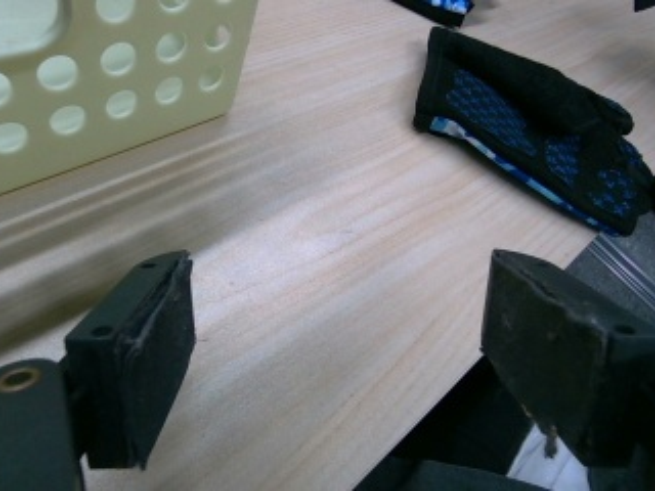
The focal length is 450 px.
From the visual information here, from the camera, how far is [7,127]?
104mm

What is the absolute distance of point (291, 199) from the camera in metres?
0.15

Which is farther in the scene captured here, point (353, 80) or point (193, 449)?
point (353, 80)

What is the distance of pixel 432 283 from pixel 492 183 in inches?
2.52

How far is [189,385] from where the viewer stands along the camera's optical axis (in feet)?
0.37

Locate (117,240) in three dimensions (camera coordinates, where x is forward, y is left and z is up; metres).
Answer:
(0.125, 0.060, 0.001)

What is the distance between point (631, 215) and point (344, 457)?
161 mm

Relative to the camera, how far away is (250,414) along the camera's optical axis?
11.3cm

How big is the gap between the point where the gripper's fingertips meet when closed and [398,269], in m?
0.04

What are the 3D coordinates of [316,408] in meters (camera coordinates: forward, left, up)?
(0.119, 0.003, -0.044)

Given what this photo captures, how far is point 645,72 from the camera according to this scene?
0.965 feet

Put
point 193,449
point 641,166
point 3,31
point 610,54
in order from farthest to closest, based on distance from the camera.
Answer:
point 610,54 → point 641,166 → point 3,31 → point 193,449

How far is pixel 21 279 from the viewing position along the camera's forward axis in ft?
0.36

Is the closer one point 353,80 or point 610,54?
point 353,80

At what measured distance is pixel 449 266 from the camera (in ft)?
0.52

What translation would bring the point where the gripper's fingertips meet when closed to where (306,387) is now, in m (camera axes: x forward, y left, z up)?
(0.007, 0.010, -0.031)

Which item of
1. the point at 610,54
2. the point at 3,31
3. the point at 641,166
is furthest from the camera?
the point at 610,54

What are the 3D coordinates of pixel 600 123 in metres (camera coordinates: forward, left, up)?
(0.215, -0.129, 0.058)

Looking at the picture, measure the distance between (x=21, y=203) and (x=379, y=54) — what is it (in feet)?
0.55

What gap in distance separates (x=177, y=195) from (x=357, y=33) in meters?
0.13

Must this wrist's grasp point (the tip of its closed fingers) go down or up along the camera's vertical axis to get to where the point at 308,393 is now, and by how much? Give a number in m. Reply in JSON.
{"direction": "down", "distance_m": 0.033}

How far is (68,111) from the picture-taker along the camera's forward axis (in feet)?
0.37

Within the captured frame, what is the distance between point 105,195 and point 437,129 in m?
0.13

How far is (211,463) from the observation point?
4.11 inches

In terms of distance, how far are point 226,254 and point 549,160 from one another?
145 mm

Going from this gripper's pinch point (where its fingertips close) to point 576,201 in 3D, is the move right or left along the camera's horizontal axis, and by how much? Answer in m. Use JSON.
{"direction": "right", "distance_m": 0.098}

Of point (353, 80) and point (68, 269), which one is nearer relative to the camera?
point (68, 269)
